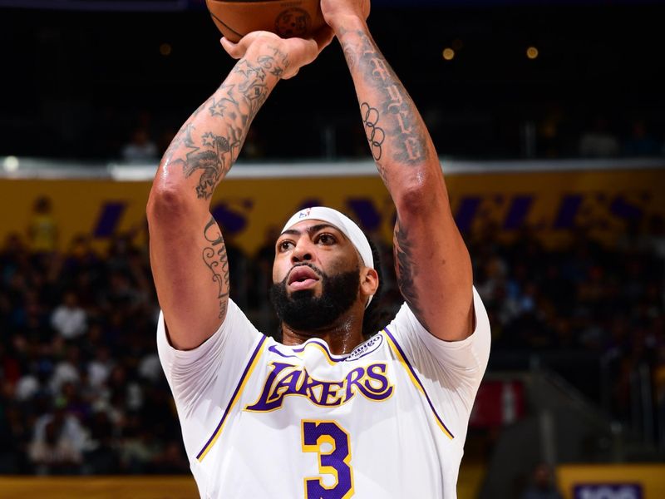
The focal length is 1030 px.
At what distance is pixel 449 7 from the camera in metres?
12.2

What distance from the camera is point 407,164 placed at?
8.93 ft

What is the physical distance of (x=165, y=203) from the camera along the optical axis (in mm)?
2633

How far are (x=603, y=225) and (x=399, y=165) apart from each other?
41.4 feet

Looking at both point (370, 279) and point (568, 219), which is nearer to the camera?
point (370, 279)

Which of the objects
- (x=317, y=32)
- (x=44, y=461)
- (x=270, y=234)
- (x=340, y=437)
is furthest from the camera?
(x=270, y=234)

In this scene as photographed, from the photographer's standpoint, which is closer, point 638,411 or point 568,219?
point 638,411

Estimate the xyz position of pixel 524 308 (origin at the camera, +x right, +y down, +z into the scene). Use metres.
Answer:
(2.42, 0.74, 12.94)

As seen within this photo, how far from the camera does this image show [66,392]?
10.9 m

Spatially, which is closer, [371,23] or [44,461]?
[44,461]

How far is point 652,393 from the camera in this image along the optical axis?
1146 centimetres

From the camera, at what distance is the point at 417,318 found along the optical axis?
9.41 feet

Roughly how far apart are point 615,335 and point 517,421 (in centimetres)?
288

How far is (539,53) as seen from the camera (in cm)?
1691

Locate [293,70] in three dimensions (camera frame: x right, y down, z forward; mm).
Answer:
(-117, -544, 3117)

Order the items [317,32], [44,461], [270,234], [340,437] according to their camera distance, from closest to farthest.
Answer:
[340,437], [317,32], [44,461], [270,234]

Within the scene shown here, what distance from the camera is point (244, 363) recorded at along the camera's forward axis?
9.56 feet

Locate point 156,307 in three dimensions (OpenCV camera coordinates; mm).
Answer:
(-2200, 723, 12852)

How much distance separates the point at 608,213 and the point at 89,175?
7.39m

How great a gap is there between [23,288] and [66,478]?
423 cm

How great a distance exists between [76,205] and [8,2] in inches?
143

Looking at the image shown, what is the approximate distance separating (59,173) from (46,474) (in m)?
5.59

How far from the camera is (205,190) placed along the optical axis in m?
2.71
